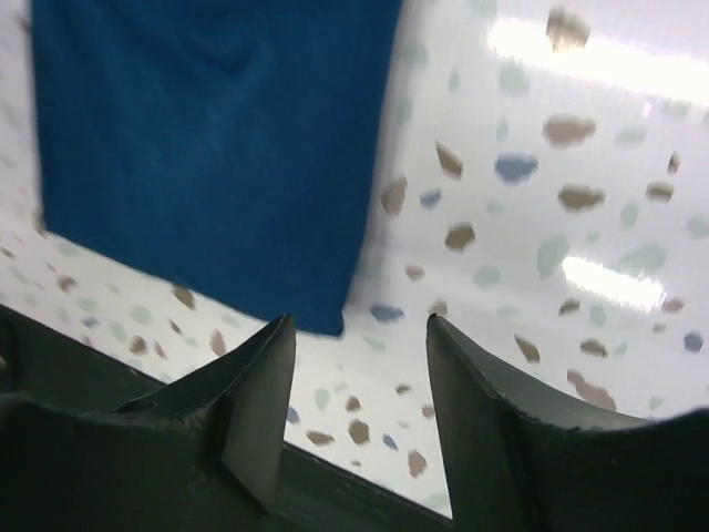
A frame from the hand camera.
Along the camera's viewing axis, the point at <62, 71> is 25.8 cm out.
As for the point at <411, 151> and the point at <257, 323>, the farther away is the point at <257, 323>.
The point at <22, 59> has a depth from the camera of 27.4 cm.
